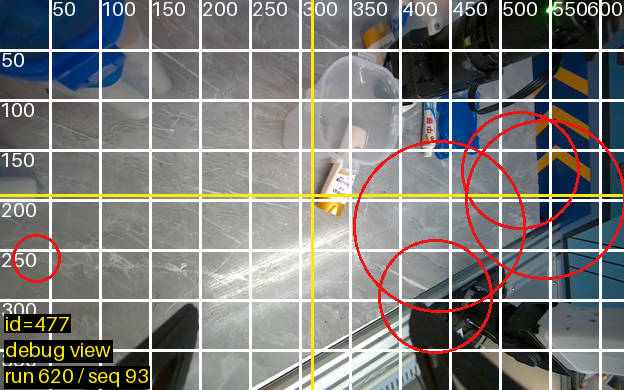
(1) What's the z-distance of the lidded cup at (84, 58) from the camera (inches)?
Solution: roughly 4.5 in
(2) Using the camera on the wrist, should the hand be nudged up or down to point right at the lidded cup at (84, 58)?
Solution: up
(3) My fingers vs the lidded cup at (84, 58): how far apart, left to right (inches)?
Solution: left: 4.5 in
